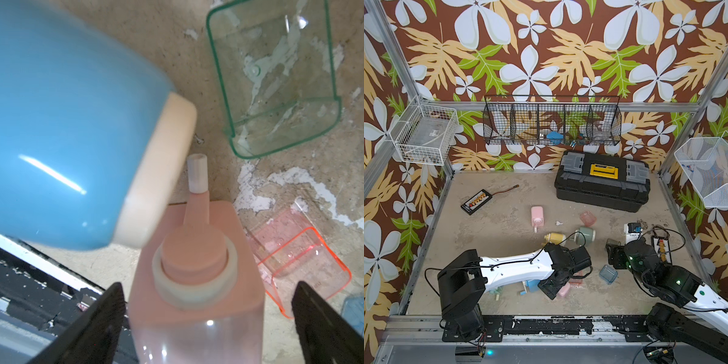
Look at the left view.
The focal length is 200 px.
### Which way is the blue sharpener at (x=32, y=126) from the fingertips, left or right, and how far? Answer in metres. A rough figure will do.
Left by 0.03 m

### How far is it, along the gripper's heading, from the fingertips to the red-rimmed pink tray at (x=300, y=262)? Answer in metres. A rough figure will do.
0.06 m

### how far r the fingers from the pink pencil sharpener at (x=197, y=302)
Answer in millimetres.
28 mm

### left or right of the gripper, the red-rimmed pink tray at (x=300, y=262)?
Right

